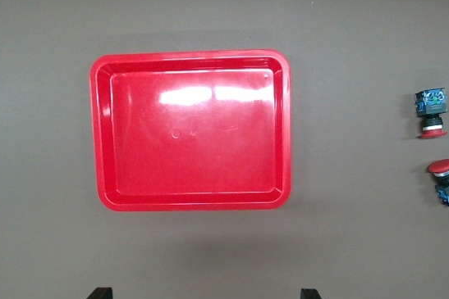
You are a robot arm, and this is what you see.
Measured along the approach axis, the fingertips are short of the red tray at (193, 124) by forty centimetres.
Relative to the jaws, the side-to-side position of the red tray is five centimetres left.
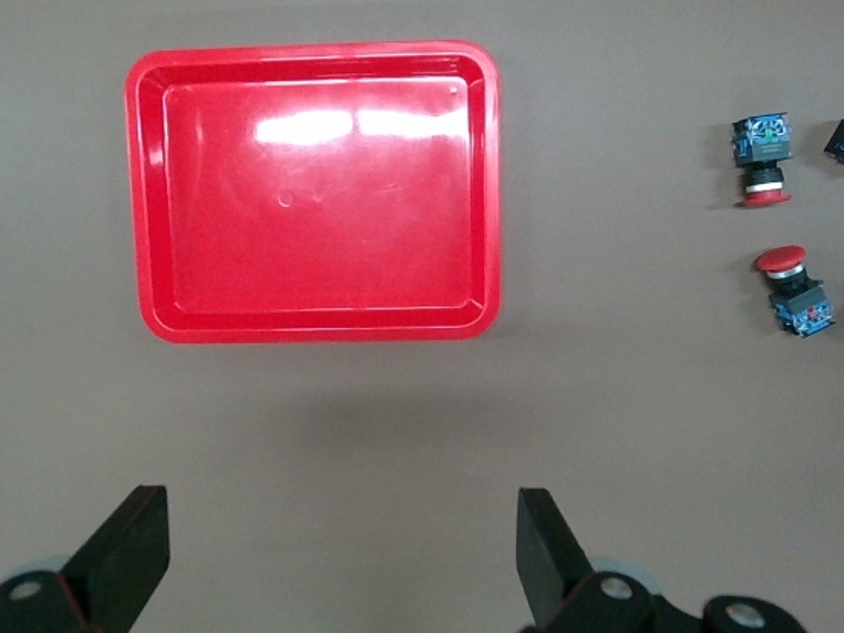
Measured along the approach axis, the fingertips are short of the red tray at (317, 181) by forty centimetres.
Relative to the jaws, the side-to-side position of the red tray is five centimetres left.
